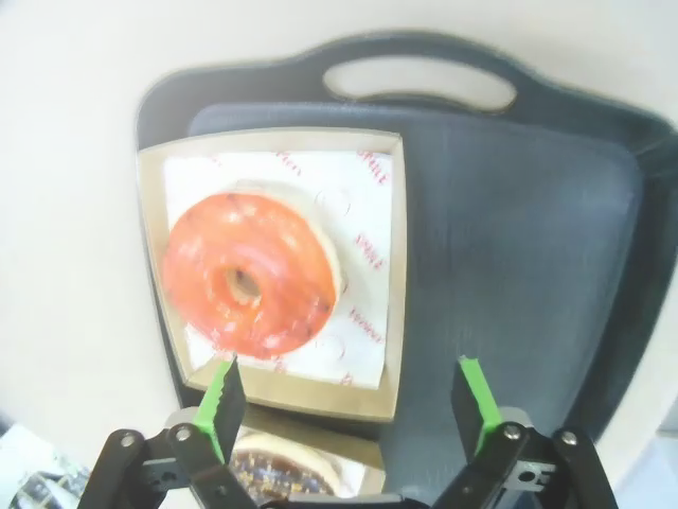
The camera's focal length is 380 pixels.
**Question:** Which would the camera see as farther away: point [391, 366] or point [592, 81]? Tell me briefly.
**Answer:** I think point [391, 366].

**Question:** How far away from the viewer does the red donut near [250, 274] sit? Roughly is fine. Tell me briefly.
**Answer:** That's 7 in.

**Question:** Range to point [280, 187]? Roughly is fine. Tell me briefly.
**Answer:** Roughly 7 in from the viewpoint.

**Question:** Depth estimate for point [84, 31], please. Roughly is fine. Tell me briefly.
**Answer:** Close to 7 in.

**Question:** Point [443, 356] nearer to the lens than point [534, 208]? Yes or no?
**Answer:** no

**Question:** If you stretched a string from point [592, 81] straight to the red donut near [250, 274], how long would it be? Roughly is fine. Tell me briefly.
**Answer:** Looks like 8 in.

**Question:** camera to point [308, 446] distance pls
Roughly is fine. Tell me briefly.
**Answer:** It's about 9 in away.

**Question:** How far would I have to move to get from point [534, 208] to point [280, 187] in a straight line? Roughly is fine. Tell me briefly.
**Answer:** Around 5 in.

